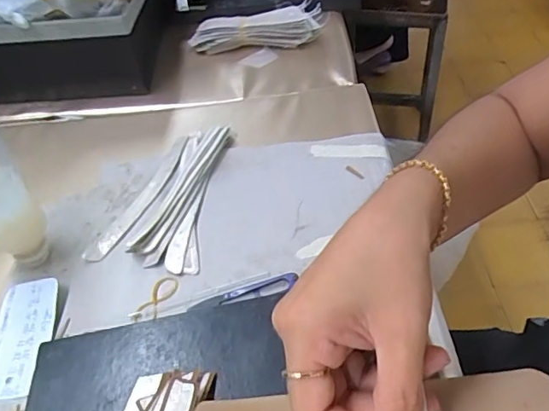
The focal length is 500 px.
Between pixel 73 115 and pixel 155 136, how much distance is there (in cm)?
13.4

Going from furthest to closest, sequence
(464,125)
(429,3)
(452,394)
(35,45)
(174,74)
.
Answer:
(429,3) → (174,74) → (35,45) → (464,125) → (452,394)

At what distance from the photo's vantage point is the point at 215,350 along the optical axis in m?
0.404

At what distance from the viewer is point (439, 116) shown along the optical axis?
1.778 metres

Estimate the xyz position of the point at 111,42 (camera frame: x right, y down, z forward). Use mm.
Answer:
(-203, -205, 635)

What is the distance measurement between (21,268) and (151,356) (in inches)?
7.32

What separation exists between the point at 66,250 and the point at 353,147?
321mm

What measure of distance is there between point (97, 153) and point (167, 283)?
8.95 inches

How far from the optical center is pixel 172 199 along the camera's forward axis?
0.541 m

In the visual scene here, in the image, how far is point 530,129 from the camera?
1.153 ft

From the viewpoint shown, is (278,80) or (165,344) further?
(278,80)

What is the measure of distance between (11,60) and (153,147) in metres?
0.221

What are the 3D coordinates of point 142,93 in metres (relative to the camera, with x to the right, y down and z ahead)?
(-0.177, -0.151, 0.684)

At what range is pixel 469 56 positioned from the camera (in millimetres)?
1772

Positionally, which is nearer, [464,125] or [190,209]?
[464,125]

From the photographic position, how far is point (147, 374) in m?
0.395

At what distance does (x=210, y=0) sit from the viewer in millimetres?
801

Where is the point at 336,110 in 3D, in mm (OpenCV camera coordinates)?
(79, -120, 629)

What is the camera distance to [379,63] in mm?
1776

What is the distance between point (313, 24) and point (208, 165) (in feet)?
0.969

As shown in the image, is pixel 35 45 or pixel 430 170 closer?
pixel 430 170

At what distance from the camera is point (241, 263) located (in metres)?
0.483

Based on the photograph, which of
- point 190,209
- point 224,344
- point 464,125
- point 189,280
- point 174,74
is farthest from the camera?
point 174,74
